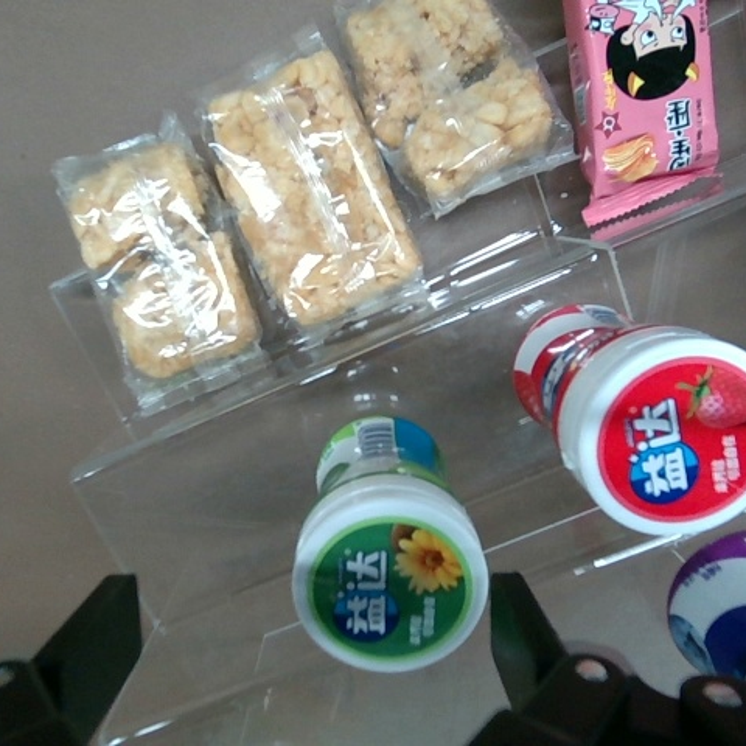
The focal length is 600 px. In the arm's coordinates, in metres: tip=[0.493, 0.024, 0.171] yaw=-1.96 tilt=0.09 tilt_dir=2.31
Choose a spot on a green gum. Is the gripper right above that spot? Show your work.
Green gum: at (390, 568)
Spot straight below the gripper: (324, 558)
Offset right in the picture ≈ 0.019 m
Offset up in the picture ≈ -0.003 m
Picture right, in the arm's axes = (cos(yaw), sin(yaw)) = (cos(-1.96), sin(-1.96)) = (-0.379, -0.925)
Picture up, in the arm's axes = (-sin(yaw), cos(yaw)) = (0.925, -0.379)
Move = offset right · picture right + offset up · picture up = 0.019 · (-0.379, -0.925) + (-0.003) · (0.925, -0.379) = (-0.010, -0.016) m
Goal = tip + move = (0.493, 0.024) + (-0.010, -0.016) = (0.483, 0.008) m
Length of the move = √((-0.010)² + (-0.016)²) = 0.019 m
Lined up (within 0.02 m)? 0.019 < 0.02, so yes
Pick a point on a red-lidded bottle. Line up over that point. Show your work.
Red-lidded bottle: at (670, 428)
Spot straight below the gripper: (324, 558)
Offset right in the picture ≈ 0.091 m
Offset up in the picture ≈ 0.036 m
Picture right, in the arm's axes = (cos(yaw), sin(yaw)) = (cos(-1.96), sin(-1.96)) = (-0.379, -0.925)
Picture up, in the arm's axes = (-sin(yaw), cos(yaw)) = (0.925, -0.379)
Move = offset right · picture right + offset up · picture up = 0.091 · (-0.379, -0.925) + 0.036 · (0.925, -0.379) = (-0.001, -0.098) m
Goal = tip + move = (0.493, 0.024) + (-0.001, -0.098) = (0.492, -0.074) m
Length of the move = √((-0.001)² + (-0.098)²) = 0.098 m
Lined up already (within 0.02 m)? 0.098 ≥ 0.02, so no
